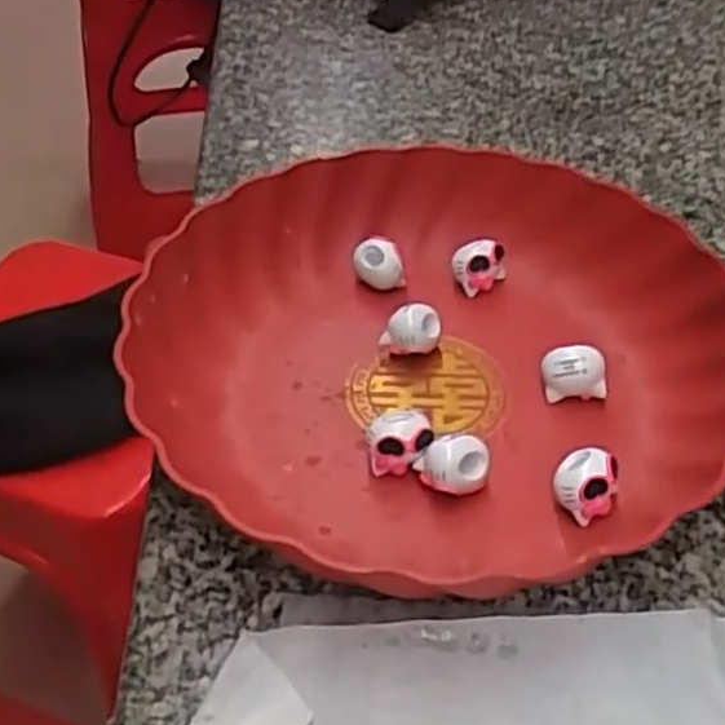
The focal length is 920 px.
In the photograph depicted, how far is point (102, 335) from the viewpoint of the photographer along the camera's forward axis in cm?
73.3

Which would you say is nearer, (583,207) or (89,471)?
(583,207)

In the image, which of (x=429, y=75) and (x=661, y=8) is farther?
(x=661, y=8)

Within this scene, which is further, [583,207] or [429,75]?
[429,75]

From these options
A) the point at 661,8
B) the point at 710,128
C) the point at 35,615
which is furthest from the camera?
the point at 35,615

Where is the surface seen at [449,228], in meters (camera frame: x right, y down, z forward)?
(0.043, -0.067, 0.459)

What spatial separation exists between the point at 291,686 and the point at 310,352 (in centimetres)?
16.3

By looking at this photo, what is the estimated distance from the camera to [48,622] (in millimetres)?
1360

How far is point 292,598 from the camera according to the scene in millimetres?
326

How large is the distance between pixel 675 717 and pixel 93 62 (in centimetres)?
178.2

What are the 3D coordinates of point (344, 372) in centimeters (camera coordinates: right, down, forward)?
(-0.8, 0.5, 40.3)

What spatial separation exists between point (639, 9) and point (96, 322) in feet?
1.617

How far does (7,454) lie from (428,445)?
1.492 ft

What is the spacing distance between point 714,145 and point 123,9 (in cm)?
129.6

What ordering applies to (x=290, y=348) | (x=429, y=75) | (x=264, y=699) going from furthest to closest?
(x=429, y=75)
(x=290, y=348)
(x=264, y=699)

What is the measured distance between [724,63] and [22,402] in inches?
22.22

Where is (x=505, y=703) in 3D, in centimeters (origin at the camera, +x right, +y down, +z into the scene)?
(4.5, 10.8, 29.1)

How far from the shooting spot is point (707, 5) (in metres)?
0.711

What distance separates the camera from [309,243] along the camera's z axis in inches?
17.95

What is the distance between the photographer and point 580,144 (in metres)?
0.561

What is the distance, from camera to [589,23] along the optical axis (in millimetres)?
695

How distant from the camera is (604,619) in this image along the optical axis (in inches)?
12.08

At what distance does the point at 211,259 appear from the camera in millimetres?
422
